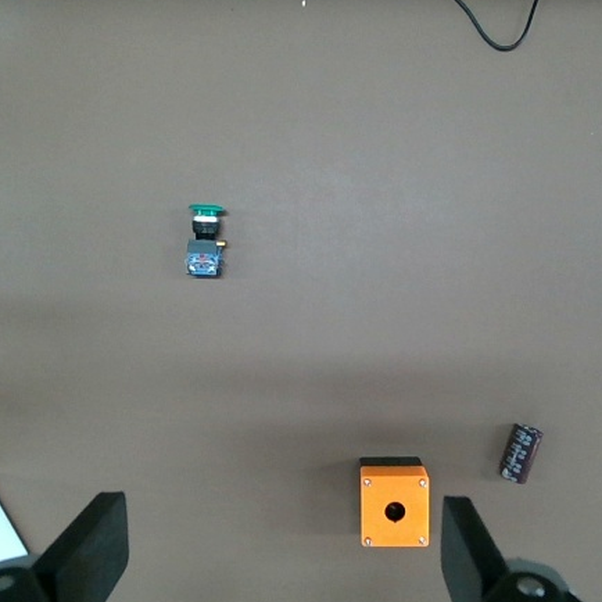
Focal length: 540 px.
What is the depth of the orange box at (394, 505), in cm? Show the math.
True size ≈ 9.2 cm
Edges: (394, 458), (394, 545)
Apparent size = 545 − 458 = 87 px
Distance = focal length × true size / apparent size = 540 × 9.2 / 87 = 57.1 cm
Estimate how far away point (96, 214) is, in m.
0.622
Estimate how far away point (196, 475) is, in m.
0.641
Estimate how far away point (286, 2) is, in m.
0.595
